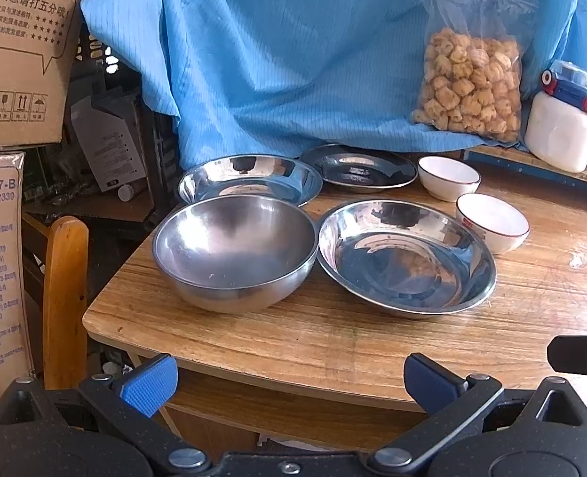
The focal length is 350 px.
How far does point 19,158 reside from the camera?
0.256 m

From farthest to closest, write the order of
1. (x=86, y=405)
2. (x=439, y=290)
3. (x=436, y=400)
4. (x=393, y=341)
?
(x=439, y=290) > (x=393, y=341) > (x=436, y=400) > (x=86, y=405)

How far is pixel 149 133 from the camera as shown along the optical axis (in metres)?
0.369

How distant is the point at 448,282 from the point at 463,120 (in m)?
0.279

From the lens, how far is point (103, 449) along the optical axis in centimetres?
5.3

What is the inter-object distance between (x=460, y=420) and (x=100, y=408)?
86 mm

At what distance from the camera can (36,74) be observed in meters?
0.248

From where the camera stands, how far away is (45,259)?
0.300m

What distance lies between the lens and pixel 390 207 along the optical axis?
1.126 feet

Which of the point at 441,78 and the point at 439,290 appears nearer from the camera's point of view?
the point at 439,290

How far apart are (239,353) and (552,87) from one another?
505 mm

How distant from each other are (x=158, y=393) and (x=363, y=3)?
50.4 centimetres

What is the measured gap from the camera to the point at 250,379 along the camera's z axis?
0.215 metres

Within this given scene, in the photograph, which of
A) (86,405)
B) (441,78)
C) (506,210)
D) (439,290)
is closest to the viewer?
(86,405)

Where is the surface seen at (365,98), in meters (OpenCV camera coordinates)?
(0.107, -0.214, 0.502)

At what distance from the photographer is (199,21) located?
36.4 cm

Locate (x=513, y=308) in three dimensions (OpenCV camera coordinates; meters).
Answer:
(0.191, 0.056, 0.261)

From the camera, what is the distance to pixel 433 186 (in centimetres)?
41.7

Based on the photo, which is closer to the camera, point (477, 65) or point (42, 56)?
point (42, 56)

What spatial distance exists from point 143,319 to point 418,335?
8.12 inches

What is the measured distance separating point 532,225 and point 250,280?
1.192 feet

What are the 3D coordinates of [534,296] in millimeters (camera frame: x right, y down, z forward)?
(225, 48, 273)

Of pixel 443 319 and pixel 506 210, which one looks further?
pixel 506 210
